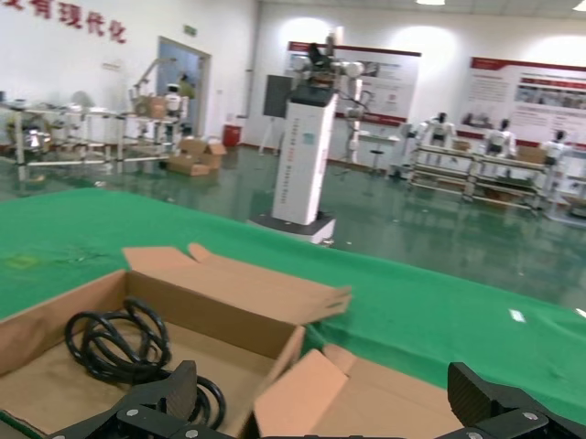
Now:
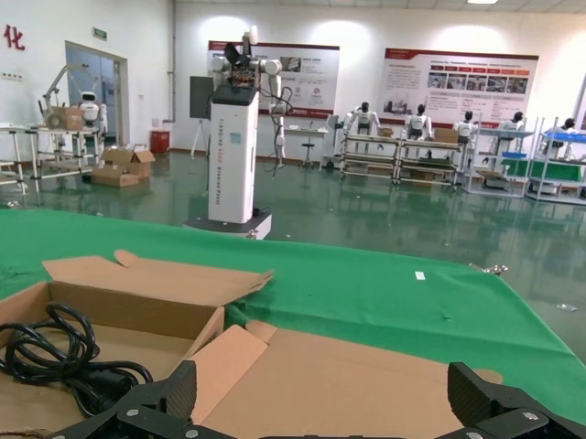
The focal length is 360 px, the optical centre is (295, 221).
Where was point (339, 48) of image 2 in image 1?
[420, 55]
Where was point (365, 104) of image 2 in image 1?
[443, 115]
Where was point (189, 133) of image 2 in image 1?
[259, 130]
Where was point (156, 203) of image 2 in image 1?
[222, 195]
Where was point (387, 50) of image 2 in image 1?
[473, 59]
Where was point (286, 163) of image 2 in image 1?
[352, 168]
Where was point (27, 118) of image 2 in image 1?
[119, 105]
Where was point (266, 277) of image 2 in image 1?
[344, 295]
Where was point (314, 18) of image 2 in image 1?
[398, 23]
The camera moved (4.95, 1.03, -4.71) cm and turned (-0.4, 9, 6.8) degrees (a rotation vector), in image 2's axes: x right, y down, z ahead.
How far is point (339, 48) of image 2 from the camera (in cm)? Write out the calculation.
In image 1: (420, 55)
Lens distortion: small
Corrected for the turn = (420, 55) rotated by (0.4, -9, -6.8) degrees = (340, 48)
Parallax in x = 340 − 339 = 1 px, too small to triangulate
Depth ≈ 626.5 cm
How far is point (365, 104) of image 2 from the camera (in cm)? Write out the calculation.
In image 1: (443, 115)
Lens distortion: small
Corrected for the turn = (443, 115) rotated by (0.4, -9, -6.8) degrees = (368, 105)
Parallax in x = 368 − 365 = 3 px, too small to triangulate
Depth ≈ 612.4 cm
